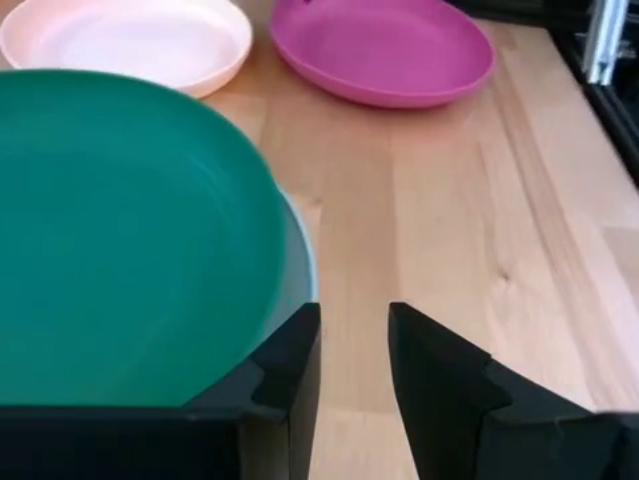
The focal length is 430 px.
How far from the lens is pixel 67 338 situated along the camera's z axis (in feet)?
0.623

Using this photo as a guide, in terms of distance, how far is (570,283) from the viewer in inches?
10.14

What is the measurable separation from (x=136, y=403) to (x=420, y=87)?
317mm

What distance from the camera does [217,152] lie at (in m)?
0.241

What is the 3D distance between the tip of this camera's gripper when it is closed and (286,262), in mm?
93

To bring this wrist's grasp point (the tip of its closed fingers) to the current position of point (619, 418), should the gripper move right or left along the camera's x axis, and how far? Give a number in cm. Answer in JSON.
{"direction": "right", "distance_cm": 1.7}

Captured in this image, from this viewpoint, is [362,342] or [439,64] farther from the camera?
[439,64]

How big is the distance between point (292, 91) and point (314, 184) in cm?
10.6

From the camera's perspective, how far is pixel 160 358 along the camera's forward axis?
0.189 m

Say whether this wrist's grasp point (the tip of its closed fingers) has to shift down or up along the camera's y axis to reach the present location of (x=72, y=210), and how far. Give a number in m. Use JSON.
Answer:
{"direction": "up", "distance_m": 0.036}

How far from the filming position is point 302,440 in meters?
0.071

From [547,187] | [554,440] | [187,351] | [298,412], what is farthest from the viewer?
[547,187]

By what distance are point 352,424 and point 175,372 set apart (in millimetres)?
81

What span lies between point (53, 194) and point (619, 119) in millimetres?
440

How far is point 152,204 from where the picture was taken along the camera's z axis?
0.236 metres

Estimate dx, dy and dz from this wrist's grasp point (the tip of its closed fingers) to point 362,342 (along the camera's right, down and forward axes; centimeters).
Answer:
(1.3, 3.1, 10.7)

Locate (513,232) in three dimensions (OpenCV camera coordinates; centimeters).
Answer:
(12.4, -0.5, 27.8)

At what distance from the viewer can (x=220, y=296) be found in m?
0.203

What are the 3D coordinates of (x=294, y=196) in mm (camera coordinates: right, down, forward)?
(-16, -27, 274)

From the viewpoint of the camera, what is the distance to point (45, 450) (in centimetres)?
3.5

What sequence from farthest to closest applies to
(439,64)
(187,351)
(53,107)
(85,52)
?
(439,64) → (85,52) → (53,107) → (187,351)

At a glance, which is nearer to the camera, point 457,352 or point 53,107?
point 457,352

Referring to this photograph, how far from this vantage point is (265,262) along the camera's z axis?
20.2cm

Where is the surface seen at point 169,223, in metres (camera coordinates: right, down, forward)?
(-0.081, -0.009, 0.230)

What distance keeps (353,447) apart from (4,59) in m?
0.374

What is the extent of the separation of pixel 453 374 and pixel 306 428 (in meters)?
0.028

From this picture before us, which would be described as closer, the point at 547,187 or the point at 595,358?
the point at 595,358
